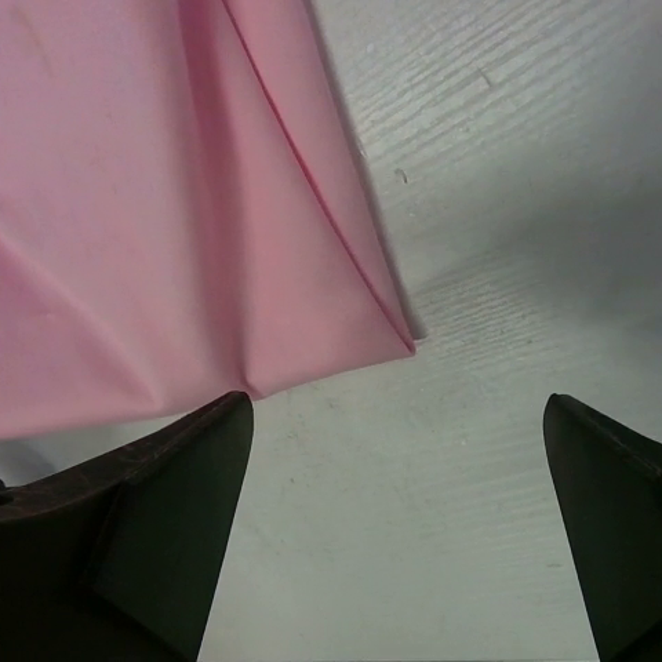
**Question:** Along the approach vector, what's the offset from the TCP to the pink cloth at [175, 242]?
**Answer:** About 3.2in, forward only.

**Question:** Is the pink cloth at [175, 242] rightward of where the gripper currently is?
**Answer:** No.

